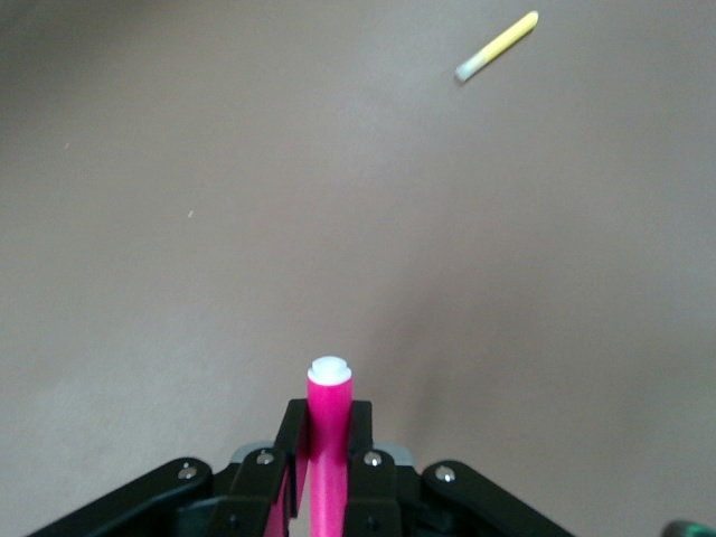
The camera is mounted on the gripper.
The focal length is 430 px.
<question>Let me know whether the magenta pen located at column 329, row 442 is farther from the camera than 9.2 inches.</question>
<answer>Nope</answer>
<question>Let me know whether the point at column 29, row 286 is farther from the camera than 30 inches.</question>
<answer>Nope</answer>
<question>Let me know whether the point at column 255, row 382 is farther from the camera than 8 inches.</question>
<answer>Yep</answer>
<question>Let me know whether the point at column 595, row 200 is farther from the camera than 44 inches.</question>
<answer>Nope</answer>
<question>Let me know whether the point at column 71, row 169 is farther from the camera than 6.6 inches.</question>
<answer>Yep</answer>
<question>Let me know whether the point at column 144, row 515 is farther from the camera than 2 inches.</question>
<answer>Yep</answer>
